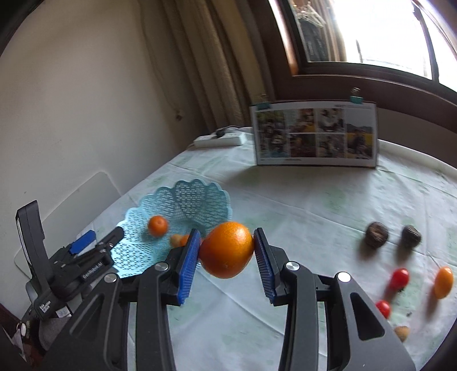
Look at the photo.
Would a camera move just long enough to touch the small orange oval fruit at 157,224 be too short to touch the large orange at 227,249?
No.
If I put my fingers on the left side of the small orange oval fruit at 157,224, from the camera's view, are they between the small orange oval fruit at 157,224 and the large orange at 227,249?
No.
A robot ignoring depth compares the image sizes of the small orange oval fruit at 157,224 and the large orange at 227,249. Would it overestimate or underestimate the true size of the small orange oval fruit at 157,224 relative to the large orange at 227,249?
Underestimate.
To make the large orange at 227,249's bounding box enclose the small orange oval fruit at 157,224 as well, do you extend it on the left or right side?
Left.
